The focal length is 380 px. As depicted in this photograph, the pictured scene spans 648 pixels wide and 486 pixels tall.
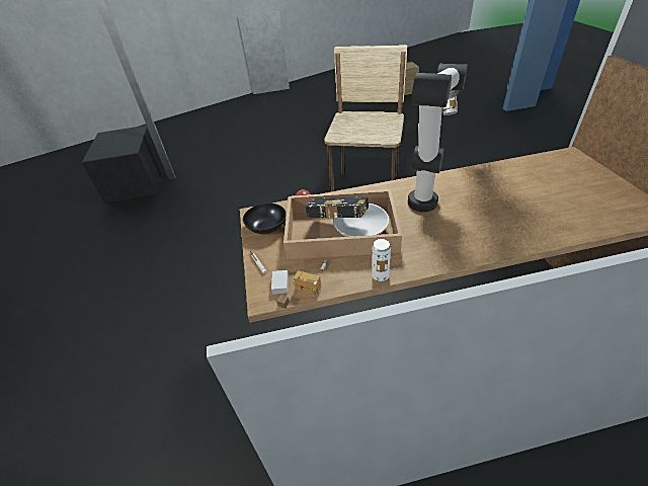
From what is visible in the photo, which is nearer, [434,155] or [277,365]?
[277,365]

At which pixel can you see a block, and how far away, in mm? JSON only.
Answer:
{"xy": [279, 281], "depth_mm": 1155}

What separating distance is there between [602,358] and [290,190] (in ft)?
6.743

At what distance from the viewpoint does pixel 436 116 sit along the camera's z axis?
3.593 feet

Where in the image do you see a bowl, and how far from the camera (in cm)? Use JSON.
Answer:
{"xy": [264, 218], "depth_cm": 142.7}

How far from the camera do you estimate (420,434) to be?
1.007 meters

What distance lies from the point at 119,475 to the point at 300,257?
1036 millimetres

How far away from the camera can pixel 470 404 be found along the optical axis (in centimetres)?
94.3

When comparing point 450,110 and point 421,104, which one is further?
point 450,110

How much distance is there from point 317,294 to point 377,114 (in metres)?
1.619

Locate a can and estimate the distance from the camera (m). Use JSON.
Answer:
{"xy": [381, 259], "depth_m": 1.090}

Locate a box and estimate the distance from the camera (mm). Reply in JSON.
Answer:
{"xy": [337, 207], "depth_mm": 1250}

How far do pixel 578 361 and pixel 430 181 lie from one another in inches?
27.50

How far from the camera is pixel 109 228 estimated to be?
97.57 inches

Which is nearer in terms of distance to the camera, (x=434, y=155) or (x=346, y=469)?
(x=346, y=469)

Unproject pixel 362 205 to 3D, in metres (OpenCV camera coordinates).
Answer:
(0.130, -0.126, 1.251)

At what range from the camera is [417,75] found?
3.363ft

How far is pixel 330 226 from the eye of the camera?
136.9 cm

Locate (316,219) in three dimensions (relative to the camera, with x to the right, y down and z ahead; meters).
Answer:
(-0.028, -0.089, 1.406)

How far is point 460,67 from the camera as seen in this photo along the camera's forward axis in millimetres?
1277

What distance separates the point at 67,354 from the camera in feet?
5.792
